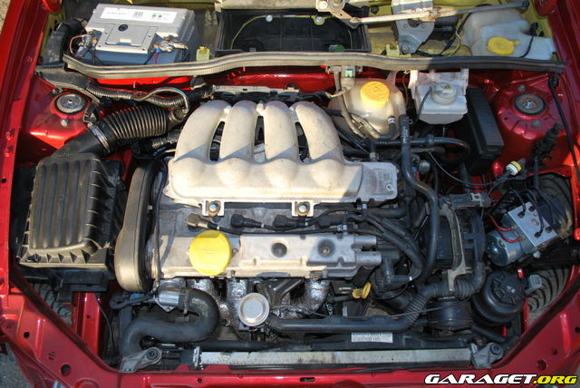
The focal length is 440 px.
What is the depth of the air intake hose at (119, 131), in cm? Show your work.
Endpoints: (54, 153), (169, 112)
True size ≈ 27.0 cm
Apparent size = √((169 − 54)² + (153 − 112)²) = 122 px
Depth = focal length × true size ÷ apparent size = 440 × 27.0 ÷ 122 = 97.4 cm
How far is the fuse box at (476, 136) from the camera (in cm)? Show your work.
Endpoints: (466, 90), (491, 164)
True size ≈ 18.5 cm
Apparent size = √((491 − 466)² + (164 − 90)²) = 78 px
Depth = focal length × true size ÷ apparent size = 440 × 18.5 ÷ 78 = 104.4 cm
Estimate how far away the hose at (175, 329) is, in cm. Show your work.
Endpoints: (123, 334), (220, 314)
True size ≈ 19.1 cm
Apparent size = √((220 − 123)² + (334 − 314)²) = 99 px
Depth = focal length × true size ÷ apparent size = 440 × 19.1 ÷ 99 = 84.9 cm
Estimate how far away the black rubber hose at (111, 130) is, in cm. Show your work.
Endpoints: (54, 153), (169, 112)
True size ≈ 27.2 cm
Apparent size = √((169 − 54)² + (153 − 112)²) = 122 px
Depth = focal length × true size ÷ apparent size = 440 × 27.2 ÷ 122 = 98.1 cm
